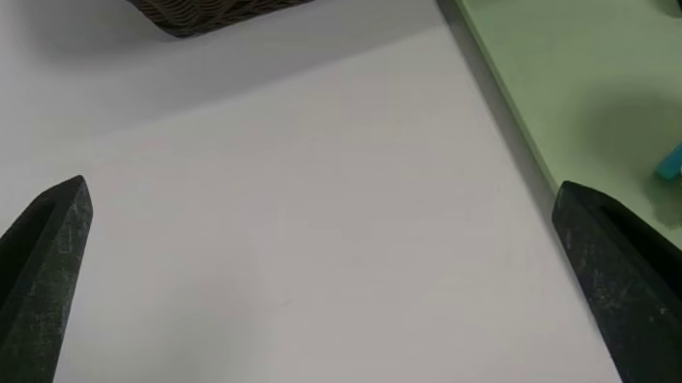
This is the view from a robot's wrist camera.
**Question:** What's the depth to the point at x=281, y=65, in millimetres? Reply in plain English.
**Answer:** From where the picture was taken, the point at x=281, y=65 is about 369 mm away.

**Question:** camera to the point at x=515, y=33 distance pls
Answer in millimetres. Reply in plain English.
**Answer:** Along the camera's viewing axis, the point at x=515, y=33 is 370 mm out.

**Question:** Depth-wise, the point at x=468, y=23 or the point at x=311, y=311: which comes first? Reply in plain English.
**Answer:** Between the point at x=311, y=311 and the point at x=468, y=23, the nearer to the camera turns out to be the point at x=311, y=311.

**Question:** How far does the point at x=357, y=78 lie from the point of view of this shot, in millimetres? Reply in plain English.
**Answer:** The camera sees the point at x=357, y=78 at a depth of 363 mm.

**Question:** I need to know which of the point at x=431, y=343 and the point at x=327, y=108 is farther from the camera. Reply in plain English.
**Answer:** Measured from the camera, the farther of the point at x=431, y=343 and the point at x=327, y=108 is the point at x=327, y=108.

